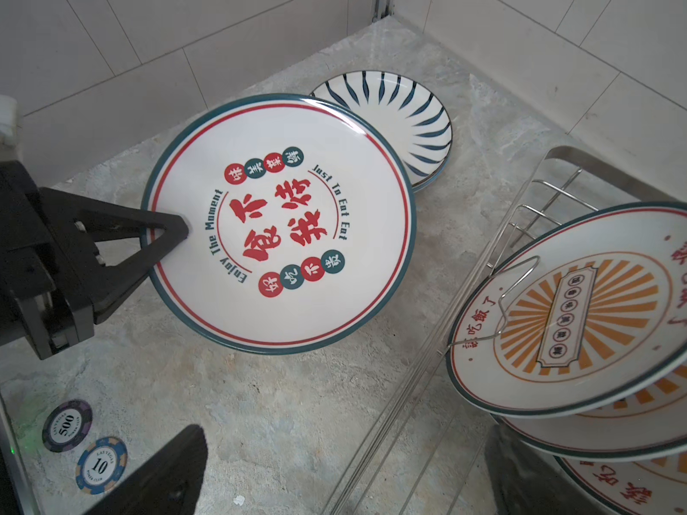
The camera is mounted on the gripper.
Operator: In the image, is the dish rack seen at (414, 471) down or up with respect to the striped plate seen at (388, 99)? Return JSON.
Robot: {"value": "down"}
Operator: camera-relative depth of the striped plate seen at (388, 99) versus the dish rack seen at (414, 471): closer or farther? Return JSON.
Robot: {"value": "farther"}
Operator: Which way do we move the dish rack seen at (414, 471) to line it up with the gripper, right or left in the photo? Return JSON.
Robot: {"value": "left"}
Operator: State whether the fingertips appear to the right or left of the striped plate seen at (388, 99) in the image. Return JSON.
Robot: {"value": "left"}
